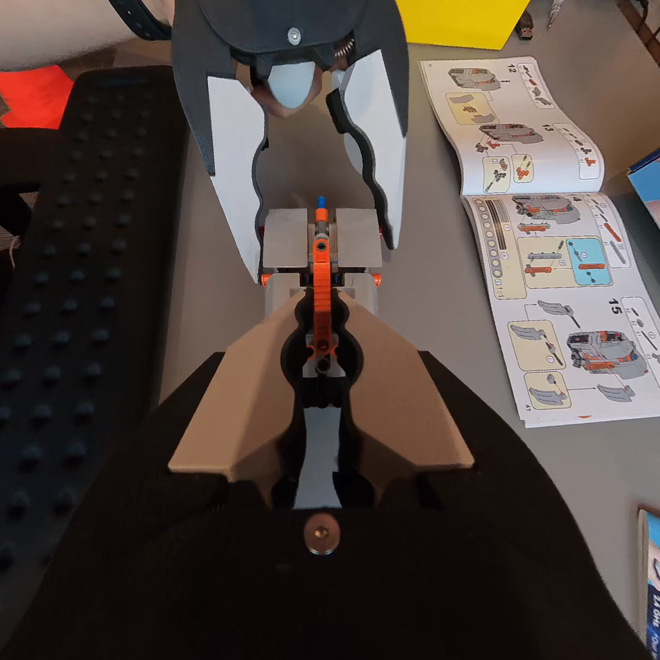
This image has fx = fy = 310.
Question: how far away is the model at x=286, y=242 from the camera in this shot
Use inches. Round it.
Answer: 7

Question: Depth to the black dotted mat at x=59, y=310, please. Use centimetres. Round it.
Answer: 19

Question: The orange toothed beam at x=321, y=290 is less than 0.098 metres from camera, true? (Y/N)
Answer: N.

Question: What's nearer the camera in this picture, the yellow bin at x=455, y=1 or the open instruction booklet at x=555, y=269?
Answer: open instruction booklet

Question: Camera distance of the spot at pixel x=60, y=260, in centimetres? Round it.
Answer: 20

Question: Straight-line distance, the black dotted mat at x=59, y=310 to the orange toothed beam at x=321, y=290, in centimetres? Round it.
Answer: 17

